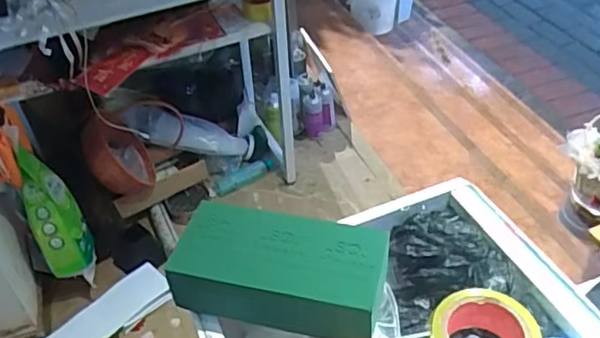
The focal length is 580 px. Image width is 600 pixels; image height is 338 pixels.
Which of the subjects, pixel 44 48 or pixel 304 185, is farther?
pixel 304 185

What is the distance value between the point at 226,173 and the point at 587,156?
1.214 m

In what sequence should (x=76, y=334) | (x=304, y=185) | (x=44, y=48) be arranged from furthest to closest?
(x=304, y=185)
(x=76, y=334)
(x=44, y=48)

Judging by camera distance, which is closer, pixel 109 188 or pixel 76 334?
pixel 76 334

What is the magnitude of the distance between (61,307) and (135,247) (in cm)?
25.4

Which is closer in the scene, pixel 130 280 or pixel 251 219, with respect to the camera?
pixel 251 219

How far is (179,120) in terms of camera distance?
191.2 centimetres

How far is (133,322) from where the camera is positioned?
155.5 cm

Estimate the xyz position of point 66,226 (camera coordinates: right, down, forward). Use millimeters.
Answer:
(-596, 148, 1483)

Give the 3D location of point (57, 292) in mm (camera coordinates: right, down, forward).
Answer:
(-669, 342, 1604)

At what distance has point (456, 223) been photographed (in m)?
0.742

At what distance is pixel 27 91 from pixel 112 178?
0.362 meters

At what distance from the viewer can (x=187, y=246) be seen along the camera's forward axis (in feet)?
2.099

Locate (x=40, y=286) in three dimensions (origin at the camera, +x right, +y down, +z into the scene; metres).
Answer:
(-0.693, 0.313, 1.552)

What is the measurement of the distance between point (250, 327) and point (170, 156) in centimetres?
123.9

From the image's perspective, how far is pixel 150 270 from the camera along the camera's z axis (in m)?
1.623

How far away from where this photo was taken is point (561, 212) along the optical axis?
205.5 centimetres

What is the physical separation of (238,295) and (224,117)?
1.467 m

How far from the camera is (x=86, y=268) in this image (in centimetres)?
154.1

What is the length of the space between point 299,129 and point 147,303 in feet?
3.014

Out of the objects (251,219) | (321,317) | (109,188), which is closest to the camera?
(321,317)

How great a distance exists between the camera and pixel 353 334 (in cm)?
59.3

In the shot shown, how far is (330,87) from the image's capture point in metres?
2.042
